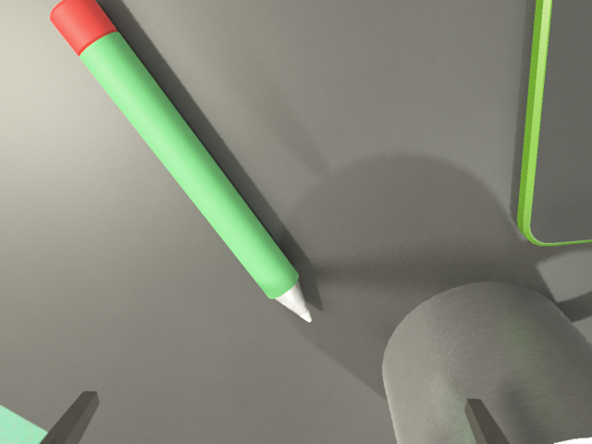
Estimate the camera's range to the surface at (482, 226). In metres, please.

Roughly 0.175 m.

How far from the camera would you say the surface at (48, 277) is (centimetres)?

Roughly 18.8 cm.

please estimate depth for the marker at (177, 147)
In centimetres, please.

15.1 cm, roughly.

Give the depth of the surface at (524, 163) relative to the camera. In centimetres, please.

Close to 16.2 cm.

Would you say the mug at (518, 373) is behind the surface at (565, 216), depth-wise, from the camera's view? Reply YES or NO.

NO.

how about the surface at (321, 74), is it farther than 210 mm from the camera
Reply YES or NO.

NO.

